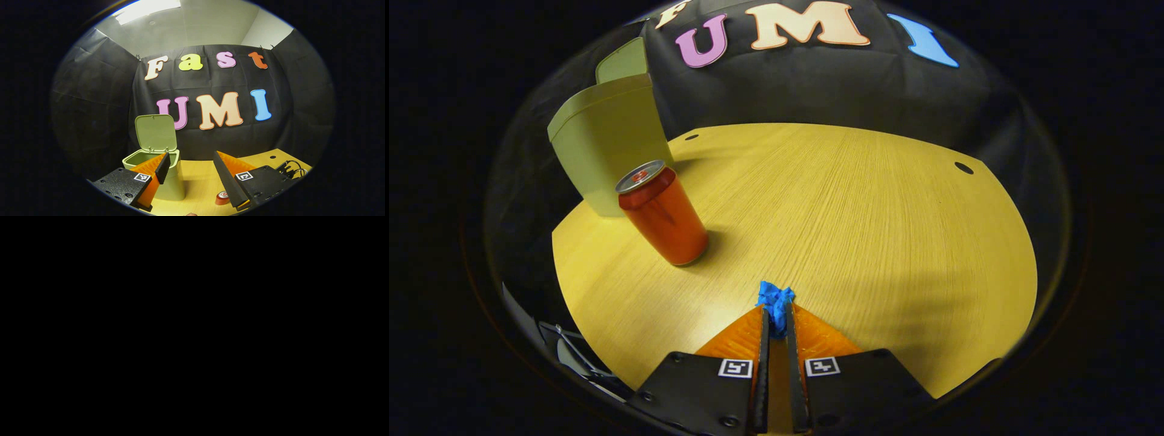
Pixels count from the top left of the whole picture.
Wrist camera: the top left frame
Need depth of the lid at (x=155, y=132) from the camera. (in centimetres) No need to be exact. Format: JSON
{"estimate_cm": 40}
Where along the depth axis is the surface at (x=184, y=49), counting from the camera (centimetres)? No need to be exact. Format: JSON
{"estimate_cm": 85}
Find the distance between the surface at (x=259, y=63) and the camera. (in centimetres) No need to be exact. Format: JSON
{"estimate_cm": 67}
